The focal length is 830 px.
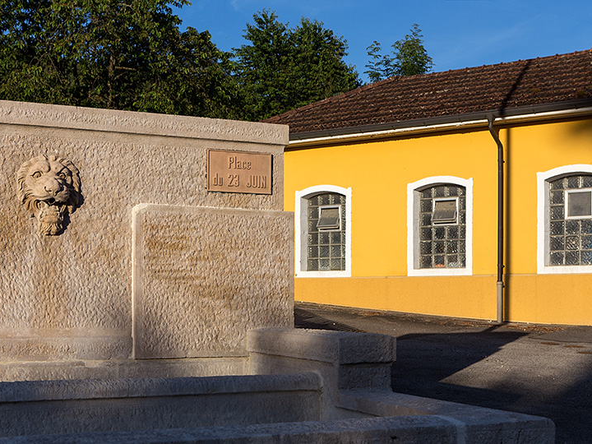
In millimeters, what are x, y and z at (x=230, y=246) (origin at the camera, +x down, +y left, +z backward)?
(164, 441, -5609)

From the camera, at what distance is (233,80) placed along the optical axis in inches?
1113

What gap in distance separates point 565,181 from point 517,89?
6.88ft

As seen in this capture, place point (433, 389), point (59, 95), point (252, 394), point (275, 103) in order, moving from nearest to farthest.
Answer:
point (252, 394)
point (433, 389)
point (59, 95)
point (275, 103)

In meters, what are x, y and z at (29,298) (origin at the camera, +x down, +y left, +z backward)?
(0.47, 1.64, -5.12)

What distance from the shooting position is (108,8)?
22.9m

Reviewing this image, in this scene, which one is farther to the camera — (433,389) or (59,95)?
(59,95)

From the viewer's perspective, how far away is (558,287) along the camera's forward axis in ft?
47.0

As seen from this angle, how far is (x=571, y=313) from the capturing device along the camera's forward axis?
14122 mm

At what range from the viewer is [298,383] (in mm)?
4629

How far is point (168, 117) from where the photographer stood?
5542 millimetres

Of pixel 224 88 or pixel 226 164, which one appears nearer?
pixel 226 164

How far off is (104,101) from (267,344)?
20120 mm

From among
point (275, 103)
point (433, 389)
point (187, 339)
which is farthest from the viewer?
point (275, 103)

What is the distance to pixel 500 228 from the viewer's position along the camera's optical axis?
14.8 metres

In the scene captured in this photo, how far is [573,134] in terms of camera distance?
14.3 m

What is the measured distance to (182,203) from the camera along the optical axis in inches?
219

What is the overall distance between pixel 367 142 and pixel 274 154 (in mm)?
10650

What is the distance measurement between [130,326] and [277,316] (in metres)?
1.02

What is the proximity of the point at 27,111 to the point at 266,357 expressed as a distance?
84.3 inches

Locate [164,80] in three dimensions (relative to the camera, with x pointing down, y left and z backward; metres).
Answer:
(-4.20, 3.90, -24.59)

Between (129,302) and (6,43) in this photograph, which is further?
(6,43)

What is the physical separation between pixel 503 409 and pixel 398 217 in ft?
34.0
